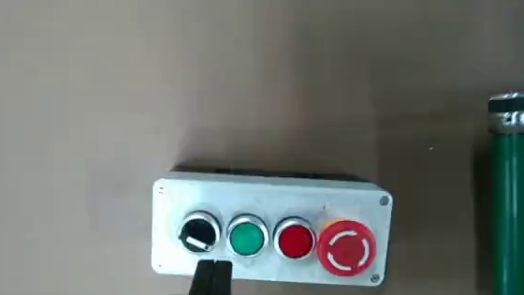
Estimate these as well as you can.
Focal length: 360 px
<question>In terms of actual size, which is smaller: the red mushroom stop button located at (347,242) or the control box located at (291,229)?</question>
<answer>The red mushroom stop button.</answer>
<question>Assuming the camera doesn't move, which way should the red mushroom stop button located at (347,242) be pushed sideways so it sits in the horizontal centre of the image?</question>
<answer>Left.</answer>
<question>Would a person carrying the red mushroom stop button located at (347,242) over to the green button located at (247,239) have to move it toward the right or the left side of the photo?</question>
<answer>Left.</answer>
